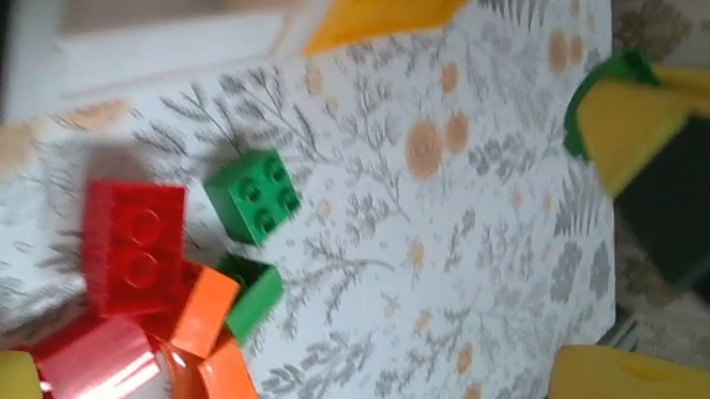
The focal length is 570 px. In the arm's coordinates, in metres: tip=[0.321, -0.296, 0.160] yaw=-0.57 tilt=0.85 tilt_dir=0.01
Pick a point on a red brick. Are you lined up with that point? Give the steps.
Red brick: pixel (136, 245)
Going straight down, the gripper lands at: (9, 260)
Offset right in the picture ≈ 0.037 m
Offset up in the picture ≈ 0.003 m
Picture right, in the arm's axes = (cos(yaw), sin(yaw)) = (cos(-0.57), sin(-0.57)) = (0.842, -0.540)
Picture up, in the arm's axes = (-sin(yaw), cos(yaw)) = (0.540, 0.842)
Move = offset right × picture right + offset up × picture up = 0.037 × (0.842, -0.540) + 0.003 × (0.540, 0.842) = (0.033, -0.017) m
Target = tip + move = (0.321, -0.296) + (0.033, -0.017) = (0.354, -0.313) m
Length of the move = √(0.033² + (-0.017)²) = 0.037 m
Lined up (within 0.02 m)? 0.037 ≥ 0.02, so no
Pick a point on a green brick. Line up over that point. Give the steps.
Green brick: pixel (254, 195)
Going straight down, the gripper lands at: (9, 260)
Offset right in the picture ≈ 0.094 m
Offset up in the picture ≈ 0.018 m
Picture right, in the arm's axes = (cos(yaw), sin(yaw)) = (cos(-0.57), sin(-0.57)) = (0.842, -0.540)
Picture up, in the arm's axes = (-sin(yaw), cos(yaw)) = (0.540, 0.842)
Move = offset right × picture right + offset up × picture up = 0.094 × (0.842, -0.540) + 0.018 × (0.540, 0.842) = (0.089, -0.036) m
Target = tip + move = (0.321, -0.296) + (0.089, -0.036) = (0.410, -0.332) m
Length of the move = √(0.089² + (-0.036)²) = 0.096 m
Already lined up (within 0.02 m)? 0.096 ≥ 0.02, so no
